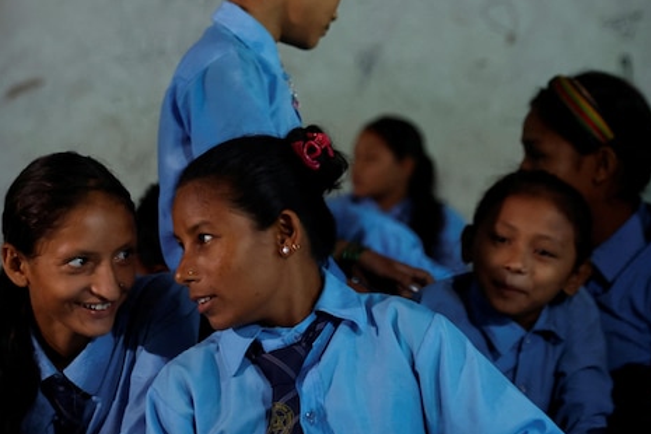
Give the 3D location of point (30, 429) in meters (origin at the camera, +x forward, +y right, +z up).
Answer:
(2.25, -0.55, -0.40)

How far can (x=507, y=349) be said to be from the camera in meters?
2.74

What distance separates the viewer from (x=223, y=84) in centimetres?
255

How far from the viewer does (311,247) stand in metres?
2.09

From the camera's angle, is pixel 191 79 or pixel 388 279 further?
pixel 388 279

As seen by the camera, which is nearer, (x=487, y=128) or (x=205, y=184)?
(x=205, y=184)

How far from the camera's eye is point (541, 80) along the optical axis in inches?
183

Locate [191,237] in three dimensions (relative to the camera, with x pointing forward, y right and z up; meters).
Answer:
(2.03, -0.23, -0.03)

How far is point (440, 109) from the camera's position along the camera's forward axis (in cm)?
476

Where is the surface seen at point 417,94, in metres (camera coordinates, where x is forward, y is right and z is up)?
(4.76, 0.36, 0.48)

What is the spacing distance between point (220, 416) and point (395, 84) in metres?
2.98

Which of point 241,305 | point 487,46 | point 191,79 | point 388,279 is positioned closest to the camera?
point 241,305

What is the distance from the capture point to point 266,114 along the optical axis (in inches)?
101

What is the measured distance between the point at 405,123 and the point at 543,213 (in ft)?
6.42

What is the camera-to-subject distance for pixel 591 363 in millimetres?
2758

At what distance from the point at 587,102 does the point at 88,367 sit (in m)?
1.63

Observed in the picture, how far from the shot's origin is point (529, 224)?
271 centimetres

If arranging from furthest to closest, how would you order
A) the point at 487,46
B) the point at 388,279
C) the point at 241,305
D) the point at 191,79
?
the point at 487,46
the point at 388,279
the point at 191,79
the point at 241,305

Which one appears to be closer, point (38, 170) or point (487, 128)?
point (38, 170)

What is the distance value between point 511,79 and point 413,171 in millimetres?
509

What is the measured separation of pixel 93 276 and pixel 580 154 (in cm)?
153

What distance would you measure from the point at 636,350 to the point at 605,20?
188 cm

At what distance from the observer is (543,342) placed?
277 cm
